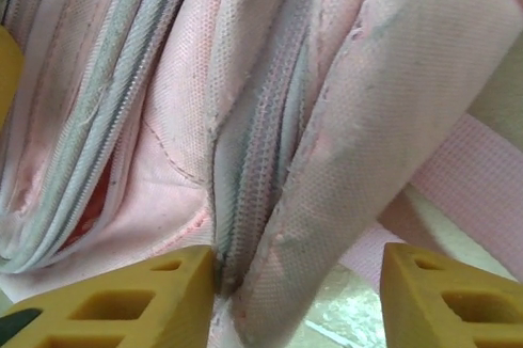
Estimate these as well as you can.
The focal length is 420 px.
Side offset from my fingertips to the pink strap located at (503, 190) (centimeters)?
Around 5.2 cm right.
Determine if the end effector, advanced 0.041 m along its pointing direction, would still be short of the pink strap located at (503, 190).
nope
